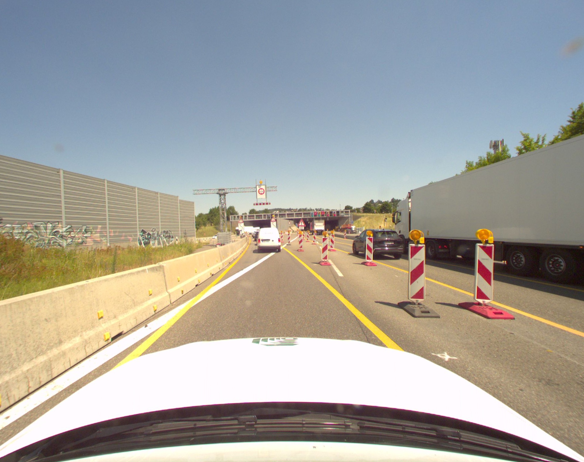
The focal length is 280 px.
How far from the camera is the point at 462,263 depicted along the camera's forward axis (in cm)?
1384

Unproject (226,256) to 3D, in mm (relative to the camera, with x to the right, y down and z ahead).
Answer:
(-3272, 1231, 13506)

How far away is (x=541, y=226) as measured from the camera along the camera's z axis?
30.1 ft

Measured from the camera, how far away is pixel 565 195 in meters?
8.45

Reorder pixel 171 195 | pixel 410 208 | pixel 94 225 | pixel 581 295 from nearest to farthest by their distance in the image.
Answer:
pixel 581 295 → pixel 410 208 → pixel 94 225 → pixel 171 195

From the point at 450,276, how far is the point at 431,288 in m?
2.65

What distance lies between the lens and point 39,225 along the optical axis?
15.5 m

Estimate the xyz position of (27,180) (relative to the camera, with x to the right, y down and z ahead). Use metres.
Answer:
(-15.14, -2.85, 14.85)

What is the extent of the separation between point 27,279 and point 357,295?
897 centimetres

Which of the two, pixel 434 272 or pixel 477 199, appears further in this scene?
pixel 477 199

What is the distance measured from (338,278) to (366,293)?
2.34 meters

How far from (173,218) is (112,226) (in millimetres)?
10167

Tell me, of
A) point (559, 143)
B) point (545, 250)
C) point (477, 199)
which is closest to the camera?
point (559, 143)

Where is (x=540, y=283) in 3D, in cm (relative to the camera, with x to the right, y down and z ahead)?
(696, 147, 852)

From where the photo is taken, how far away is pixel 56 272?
27.3 feet

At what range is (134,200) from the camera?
24661 millimetres

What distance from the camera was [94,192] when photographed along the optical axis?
1988 centimetres

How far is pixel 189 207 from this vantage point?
3554 centimetres

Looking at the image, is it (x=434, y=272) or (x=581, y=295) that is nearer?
(x=581, y=295)

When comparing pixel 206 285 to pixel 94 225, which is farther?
pixel 94 225

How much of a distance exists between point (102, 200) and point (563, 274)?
25.7 m

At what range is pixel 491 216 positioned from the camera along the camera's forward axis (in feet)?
36.9

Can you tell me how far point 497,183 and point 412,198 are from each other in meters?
7.13
